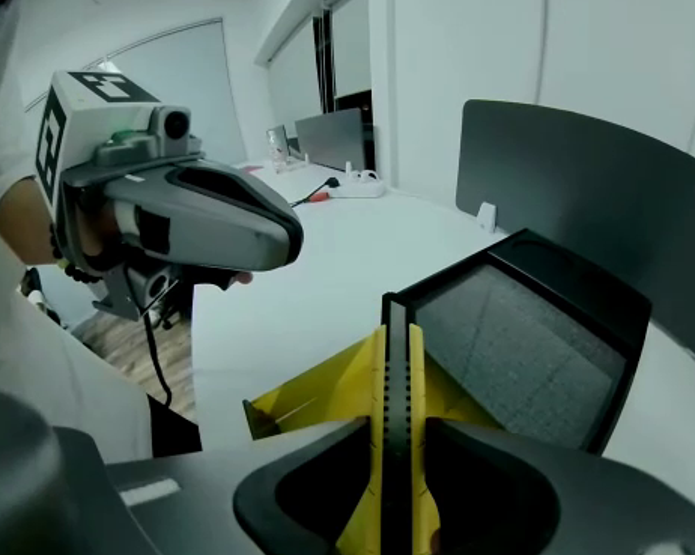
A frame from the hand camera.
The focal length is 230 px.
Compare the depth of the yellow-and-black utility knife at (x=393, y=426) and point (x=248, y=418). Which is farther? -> point (x=248, y=418)
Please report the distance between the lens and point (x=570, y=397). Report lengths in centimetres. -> approx. 10.1 centimetres
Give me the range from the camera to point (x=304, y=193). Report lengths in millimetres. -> approx. 793 millimetres
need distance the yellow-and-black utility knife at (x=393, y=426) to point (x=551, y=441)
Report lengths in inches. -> approx. 4.4 inches
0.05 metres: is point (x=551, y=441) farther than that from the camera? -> yes
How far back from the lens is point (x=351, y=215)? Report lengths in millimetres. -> approx. 559 millimetres
